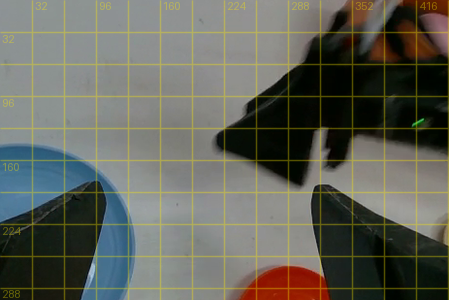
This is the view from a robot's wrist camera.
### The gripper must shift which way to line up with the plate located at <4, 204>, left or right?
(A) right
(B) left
B

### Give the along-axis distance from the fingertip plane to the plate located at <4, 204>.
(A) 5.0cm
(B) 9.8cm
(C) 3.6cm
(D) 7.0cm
B

